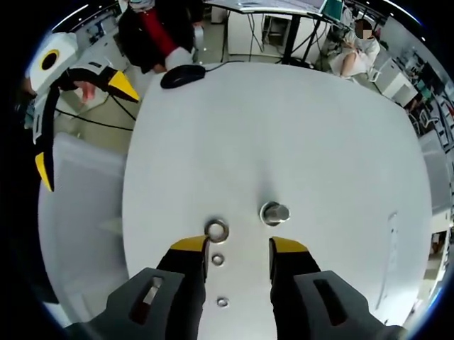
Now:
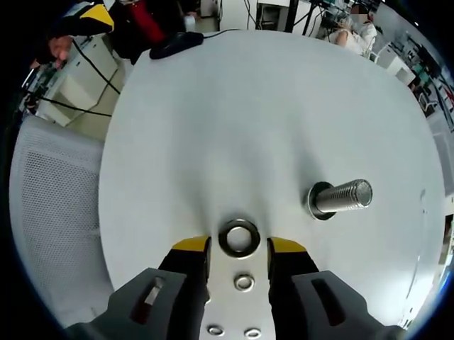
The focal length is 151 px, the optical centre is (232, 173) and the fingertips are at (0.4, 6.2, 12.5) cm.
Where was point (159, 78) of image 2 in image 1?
[169, 110]
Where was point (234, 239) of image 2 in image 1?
[213, 231]
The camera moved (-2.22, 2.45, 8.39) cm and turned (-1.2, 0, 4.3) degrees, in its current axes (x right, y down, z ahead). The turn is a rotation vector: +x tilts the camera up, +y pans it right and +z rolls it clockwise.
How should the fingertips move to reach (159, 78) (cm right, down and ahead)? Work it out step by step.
In image 1: (169, 110)
Lens distortion: too large to triangulate
Depth by eye: about 18.0 cm
Right of the camera: about -11.3 cm
Down from the camera: about -14.8 cm
Offset = (right, down, depth) - fingertips = (-11.3, -14.8, 18.0) - (0.4, 6.2, 12.5) = (-11.7, -21.0, 5.5) cm
If I closed now, would that point be between the fingertips? no
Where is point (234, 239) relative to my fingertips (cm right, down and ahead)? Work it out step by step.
In image 1: (213, 231)
Lens distortion: small
Without the rotation = (213, 231) rotated by (1.2, 0, -4.3) degrees = (217, 229)
Disparity in x = 217 - 234 = -17 px
Pixels from centre = 217 - 232 = -15 px
Depth = (focal length * move right - pixels from centre * move ahead) / disparity = (151 * (-2.22) - (-15) * 8.39) / (-17) = (-335.22 - (-125.85)) / (-17) = -209.37 / (-17) = 12.3 cm
Right of the camera: about 0.2 cm
Down from the camera: about 5.8 cm
Offset = (right, down, depth) - fingertips = (0.2, 5.8, 12.3) - (0.4, 6.2, 12.5) = (-0.2, -0.4, -0.2) cm
If I closed now, would that point be between the fingertips? yes
